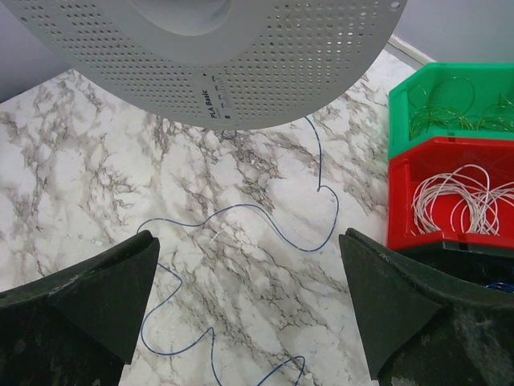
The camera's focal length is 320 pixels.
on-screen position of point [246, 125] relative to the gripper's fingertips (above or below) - above
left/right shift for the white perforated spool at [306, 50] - right: 1.1 inches
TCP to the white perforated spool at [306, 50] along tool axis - 2.7 inches
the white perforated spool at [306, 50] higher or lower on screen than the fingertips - higher
